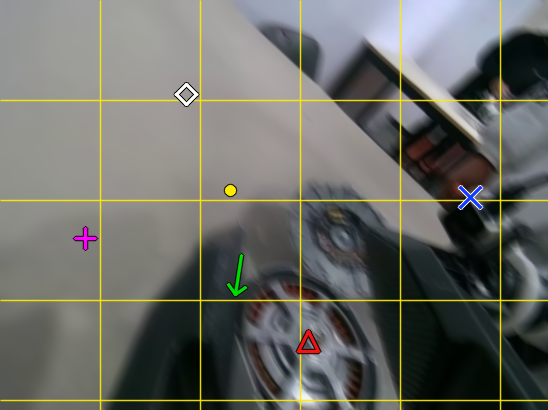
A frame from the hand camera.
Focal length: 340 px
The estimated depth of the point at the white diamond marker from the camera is 13.0 in.
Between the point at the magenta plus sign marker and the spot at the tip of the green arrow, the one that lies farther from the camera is the point at the magenta plus sign marker.
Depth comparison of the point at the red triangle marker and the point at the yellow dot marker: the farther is the point at the yellow dot marker.
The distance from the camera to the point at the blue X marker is 11.5 in.
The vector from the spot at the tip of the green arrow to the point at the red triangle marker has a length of 3.8 in.
